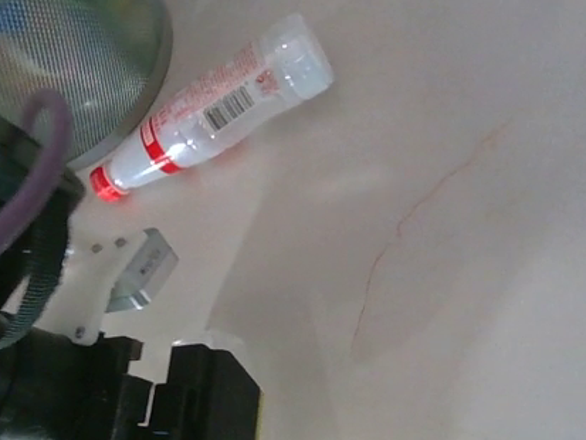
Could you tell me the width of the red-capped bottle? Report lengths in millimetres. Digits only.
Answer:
50
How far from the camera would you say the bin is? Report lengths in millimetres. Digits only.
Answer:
380
